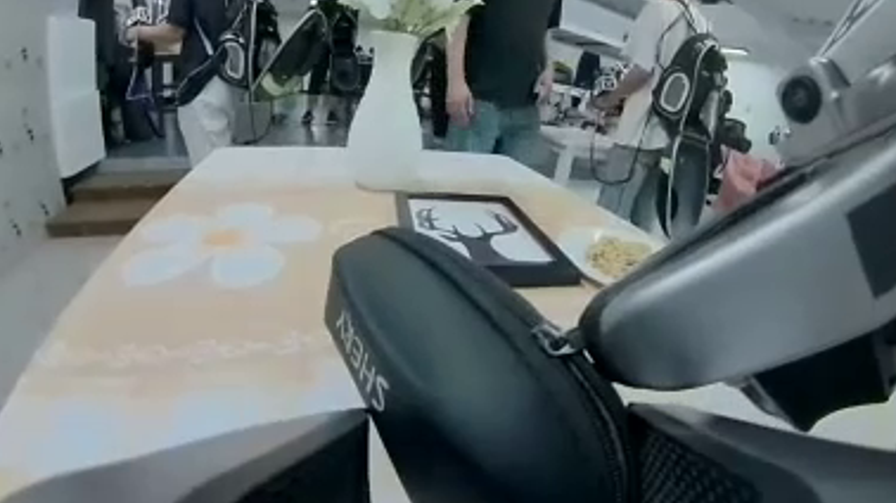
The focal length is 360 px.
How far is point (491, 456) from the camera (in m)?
0.066
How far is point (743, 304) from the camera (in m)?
0.061
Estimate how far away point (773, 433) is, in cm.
6.6
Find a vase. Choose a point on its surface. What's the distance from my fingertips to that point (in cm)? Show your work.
Where the fingertips would meet: pixel (525, 403), depth ≈ 11.0 cm
Vase: pixel (385, 145), depth ≈ 43.7 cm
Ahead = object depth − fingertip depth = 43.7 − 11.0 = 32.7 cm
Right of the fingertips ≈ -15.6 cm
Down from the fingertips ≈ -17.2 cm
Total distance = √(ahead² + right² + down²) = √(32.7² + (-15.6)² + (-17.2)²) = 40.1 cm
